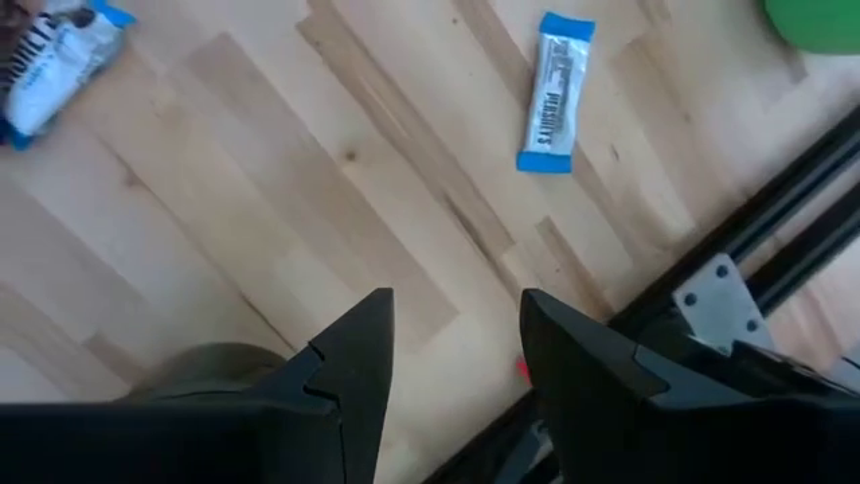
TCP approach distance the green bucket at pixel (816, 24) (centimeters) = 20.2
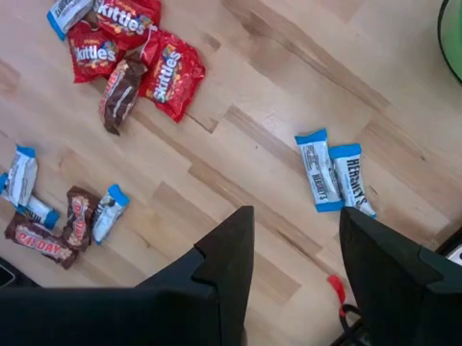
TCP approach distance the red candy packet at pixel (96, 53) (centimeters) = 25.9
